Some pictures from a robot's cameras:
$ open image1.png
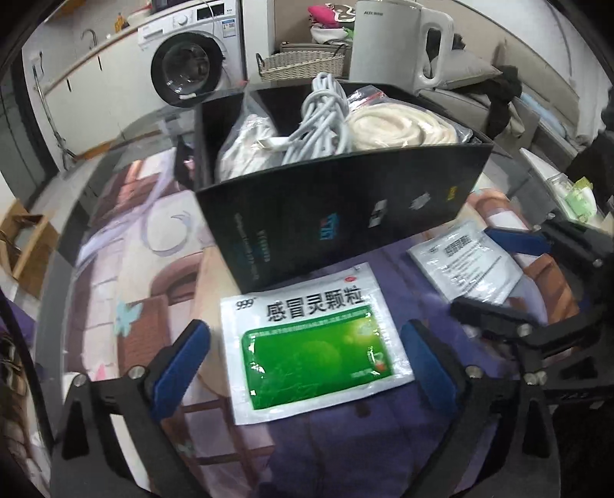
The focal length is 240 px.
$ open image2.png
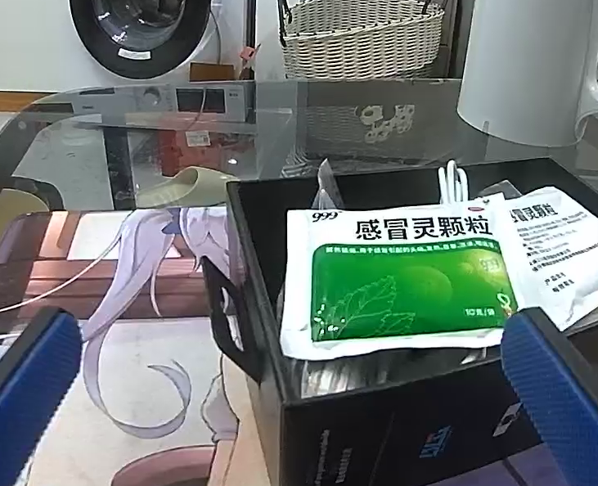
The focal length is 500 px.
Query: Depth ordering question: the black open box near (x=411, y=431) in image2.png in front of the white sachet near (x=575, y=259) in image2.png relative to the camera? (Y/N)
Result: Y.
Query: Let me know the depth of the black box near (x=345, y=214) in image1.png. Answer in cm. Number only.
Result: 10.8
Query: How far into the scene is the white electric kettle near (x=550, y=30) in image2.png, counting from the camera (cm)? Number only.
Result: 39.6
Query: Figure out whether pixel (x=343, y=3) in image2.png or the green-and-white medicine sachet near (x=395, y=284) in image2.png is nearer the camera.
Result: green-and-white medicine sachet near (x=395, y=284) in image2.png
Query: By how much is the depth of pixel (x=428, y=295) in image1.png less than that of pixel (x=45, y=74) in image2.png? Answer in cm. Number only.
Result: 139.6
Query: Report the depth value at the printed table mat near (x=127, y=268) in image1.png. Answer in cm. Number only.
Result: 13.7
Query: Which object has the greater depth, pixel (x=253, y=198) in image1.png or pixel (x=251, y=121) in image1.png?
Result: pixel (x=251, y=121) in image1.png
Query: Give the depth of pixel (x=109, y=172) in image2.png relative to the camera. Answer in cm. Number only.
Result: 38.0
